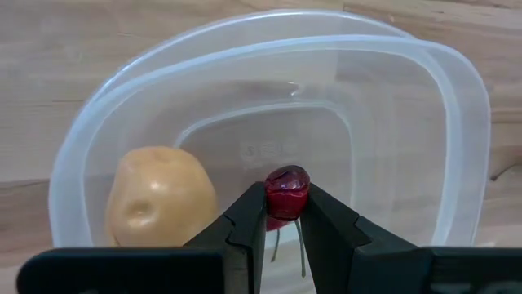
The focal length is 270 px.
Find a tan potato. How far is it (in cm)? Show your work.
Location: (161, 205)
Edge pixels: (109, 196), (215, 196)
Size in the image = 215 - 109 = 106 px
Actual size ≈ 3.7 cm
Distance = focal length × actual size / size in the image = 270 × 3.7 / 106 = 9.4 cm
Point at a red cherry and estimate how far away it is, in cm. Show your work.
Location: (287, 183)
Edge pixels: (287, 166), (287, 220)
Size in the image = 220 - 166 = 54 px
Actual size ≈ 2.1 cm
Distance = focal length × actual size / size in the image = 270 × 2.1 / 54 = 10.5 cm
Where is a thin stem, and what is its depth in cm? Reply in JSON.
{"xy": [274, 256], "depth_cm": 16.4}
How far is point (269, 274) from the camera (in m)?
0.17
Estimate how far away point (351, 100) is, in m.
0.15
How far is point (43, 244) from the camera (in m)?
0.13
